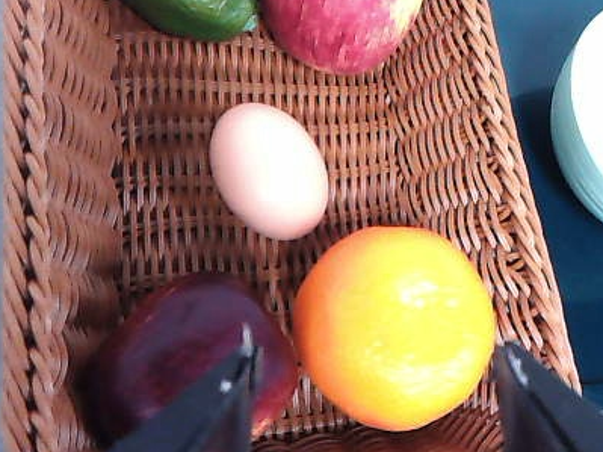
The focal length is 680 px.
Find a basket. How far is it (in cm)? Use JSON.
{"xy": [64, 139], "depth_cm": 24.6}
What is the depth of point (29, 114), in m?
0.23
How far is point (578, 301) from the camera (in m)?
0.36
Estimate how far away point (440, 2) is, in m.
0.33
